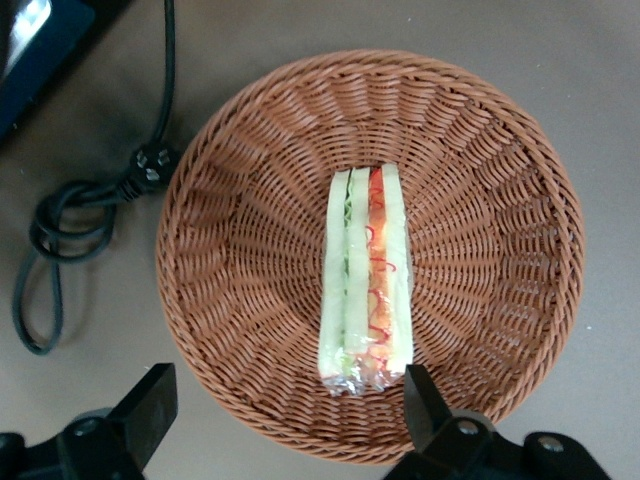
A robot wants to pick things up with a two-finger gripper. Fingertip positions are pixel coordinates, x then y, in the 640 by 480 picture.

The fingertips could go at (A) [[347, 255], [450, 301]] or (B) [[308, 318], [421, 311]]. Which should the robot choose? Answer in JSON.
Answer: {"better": "B", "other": "slips"}

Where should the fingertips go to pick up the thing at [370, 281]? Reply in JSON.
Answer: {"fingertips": [[303, 300], [427, 295]]}

